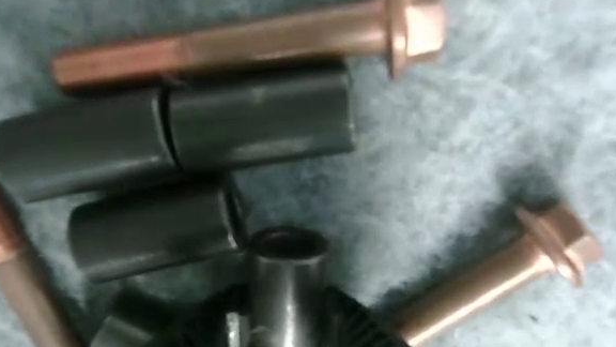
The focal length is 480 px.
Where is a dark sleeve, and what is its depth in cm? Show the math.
Location: (285, 331)
Endpoints: (249, 309), (325, 309)
Size in the image = 325 − 249 = 76 px
Physical size ≈ 1.7 cm
Depth = focal length × physical size / size in the image = 480 × 1.7 / 76 = 10.7 cm
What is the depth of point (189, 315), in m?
0.103
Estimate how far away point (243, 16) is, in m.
0.091
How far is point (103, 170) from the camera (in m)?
0.090
